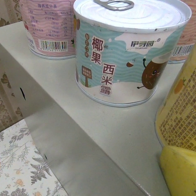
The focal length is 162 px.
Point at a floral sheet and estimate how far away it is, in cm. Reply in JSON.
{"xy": [21, 175], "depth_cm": 42.2}
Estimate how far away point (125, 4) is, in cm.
11.5
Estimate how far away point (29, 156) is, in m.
0.46
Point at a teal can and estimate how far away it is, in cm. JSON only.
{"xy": [128, 59], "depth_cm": 9.7}
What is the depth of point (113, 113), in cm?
12.3
